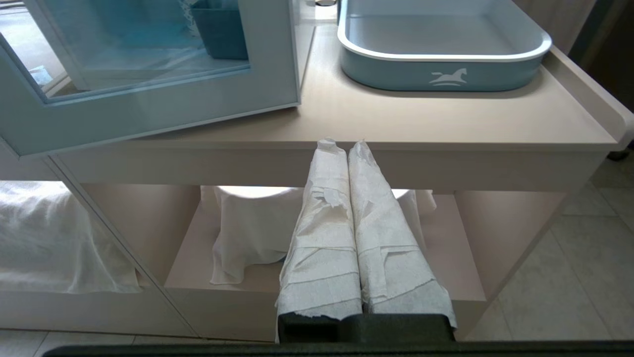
Operator: How far into the scene is the grey-blue tray at (x=446, y=74), counting from the camera?
A: 241 mm
B: 1015 mm
C: 2084 mm
D: 494 mm
Robot: D
Operator: Give me the range from the camera to the surface at (x=21, y=190).
A: 143 mm
B: 458 mm
C: 818 mm
D: 256 mm
Robot: C
Operator: What's the distance to the surface at (x=470, y=96) from the camera position?
A: 335 mm
B: 504 mm
Robot: B
Operator: Identify whichever of the surface at (x=169, y=207) and the surface at (x=504, y=107) lies farther from the camera.
A: the surface at (x=504, y=107)
B: the surface at (x=169, y=207)
Robot: B
Operator: The surface at (x=592, y=49) and the surface at (x=21, y=190): distance?
A: 2949 mm
B: 1802 mm
C: 4826 mm
Robot: A
Operator: Estimate how far from the lens the surface at (x=420, y=145) is.
A: 200 mm
B: 435 mm
Robot: B
